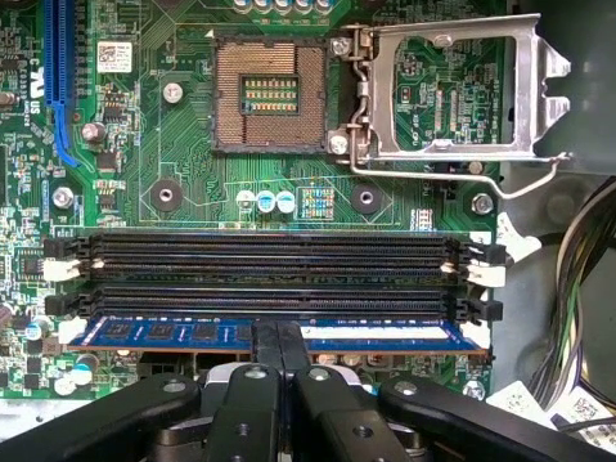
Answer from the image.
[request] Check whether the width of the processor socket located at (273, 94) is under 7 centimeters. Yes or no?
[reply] Yes.
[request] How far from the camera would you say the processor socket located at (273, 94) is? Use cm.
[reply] Approximately 18.7 centimeters.
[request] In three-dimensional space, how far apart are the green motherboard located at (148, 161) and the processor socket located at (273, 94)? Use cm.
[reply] That's roughly 5.3 centimeters.
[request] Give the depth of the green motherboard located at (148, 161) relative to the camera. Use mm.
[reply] Looks like 190 millimeters.
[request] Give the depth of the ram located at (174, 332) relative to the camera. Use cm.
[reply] It's roughly 17.3 centimeters from the lens.
